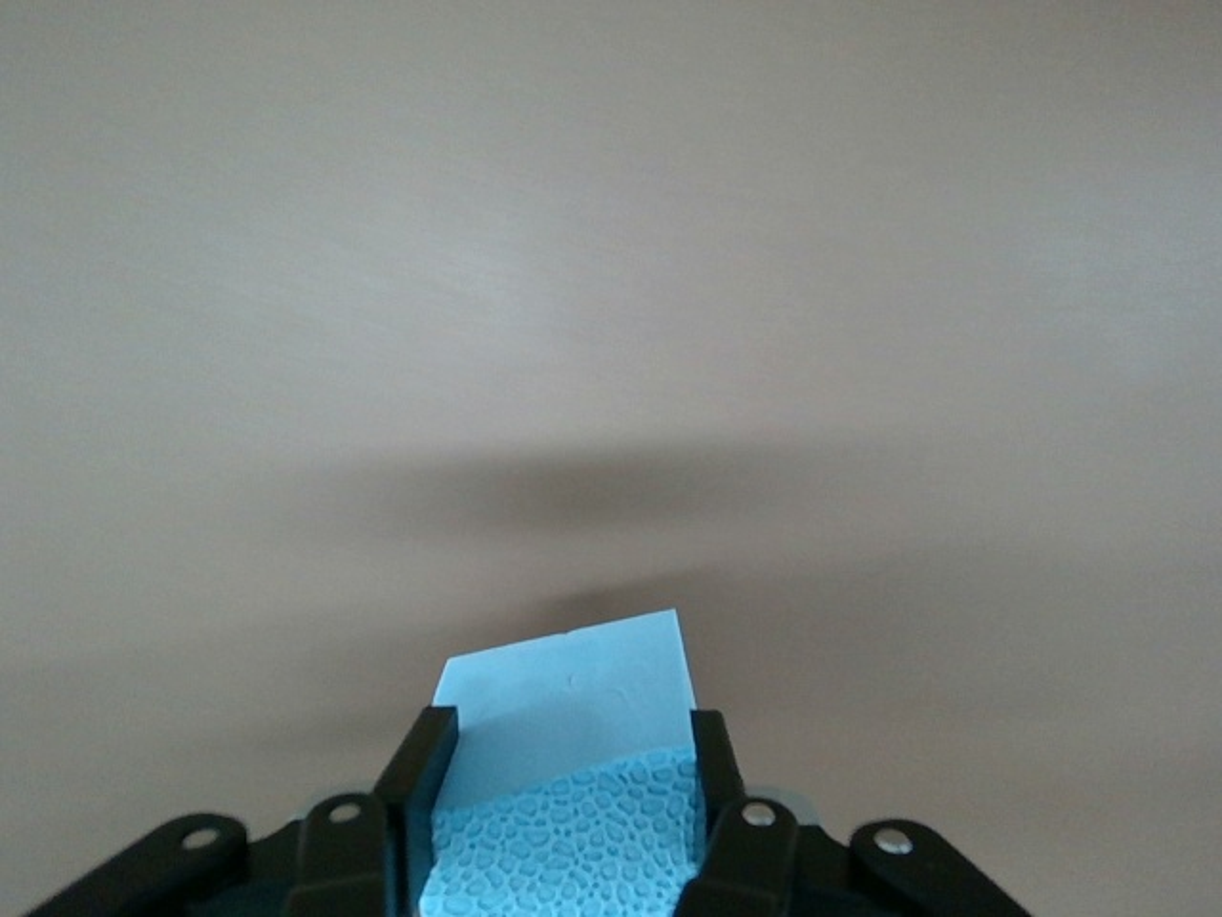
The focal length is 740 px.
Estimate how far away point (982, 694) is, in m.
0.318
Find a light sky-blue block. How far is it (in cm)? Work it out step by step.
Pixel: (569, 702)
Edges: (460, 731), (689, 680)
Apparent span = √((689 − 460)² + (731 − 680)²) = 235 px
Real span ≈ 5.0 cm
Distance from the camera = focal length × real span / apparent span = 740 × 5.0 / 235 = 15.7 cm
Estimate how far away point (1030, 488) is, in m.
0.307
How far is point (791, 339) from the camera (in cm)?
28.8
